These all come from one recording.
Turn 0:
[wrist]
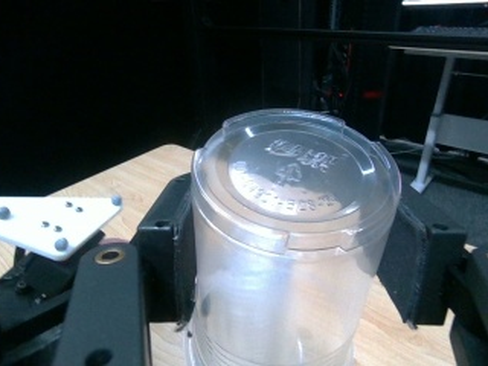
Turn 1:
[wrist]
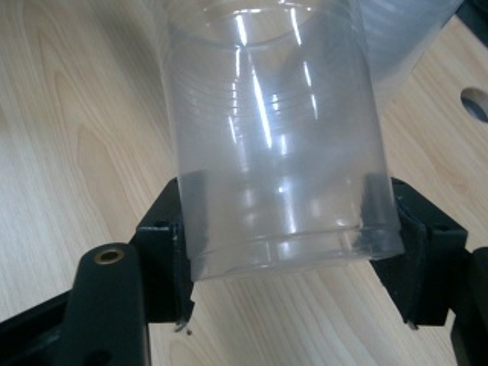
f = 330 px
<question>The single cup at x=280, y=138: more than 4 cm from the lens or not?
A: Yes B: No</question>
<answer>A: Yes</answer>
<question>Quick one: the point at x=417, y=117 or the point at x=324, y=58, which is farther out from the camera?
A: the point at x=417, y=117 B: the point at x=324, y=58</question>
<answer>A: the point at x=417, y=117</answer>
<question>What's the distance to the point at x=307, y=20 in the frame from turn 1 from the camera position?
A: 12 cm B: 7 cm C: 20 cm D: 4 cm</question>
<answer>B: 7 cm</answer>
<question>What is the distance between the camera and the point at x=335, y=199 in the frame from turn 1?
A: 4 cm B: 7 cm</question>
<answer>B: 7 cm</answer>
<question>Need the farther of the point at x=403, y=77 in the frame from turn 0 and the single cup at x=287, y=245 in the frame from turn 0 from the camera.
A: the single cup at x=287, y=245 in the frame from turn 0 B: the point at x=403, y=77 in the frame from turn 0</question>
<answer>B: the point at x=403, y=77 in the frame from turn 0</answer>
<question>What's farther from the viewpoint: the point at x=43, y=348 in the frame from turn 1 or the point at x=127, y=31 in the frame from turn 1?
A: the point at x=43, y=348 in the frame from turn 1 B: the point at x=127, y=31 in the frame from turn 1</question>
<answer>B: the point at x=127, y=31 in the frame from turn 1</answer>
